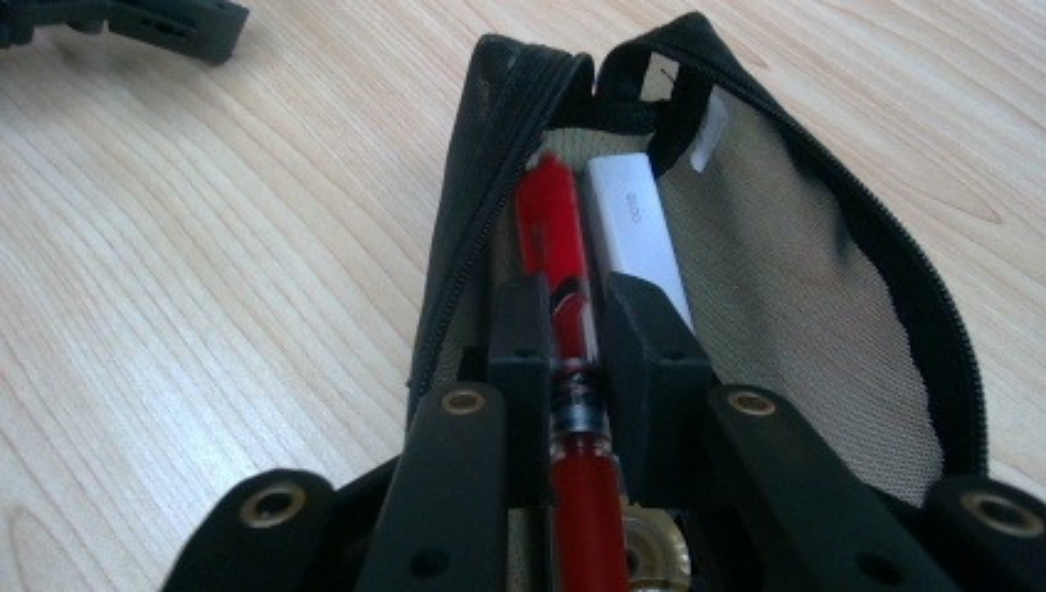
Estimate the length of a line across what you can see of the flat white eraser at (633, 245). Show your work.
Real span: about 2.2 cm
Edges: (595, 255), (669, 236)
Apparent span = sqrt((669 - 595)^2 + (255 - 236)^2) = 76 px
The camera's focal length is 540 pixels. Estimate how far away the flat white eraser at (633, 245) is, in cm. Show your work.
Distance from the camera = focal length * real span / apparent span = 540 * 2.2 / 76 = 15.6 cm
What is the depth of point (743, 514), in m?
0.06
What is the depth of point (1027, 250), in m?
0.18
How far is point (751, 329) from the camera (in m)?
0.17
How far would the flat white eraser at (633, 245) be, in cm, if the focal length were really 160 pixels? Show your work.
Distance from the camera = focal length * real span / apparent span = 160 * 2.2 / 76 = 4.6 cm
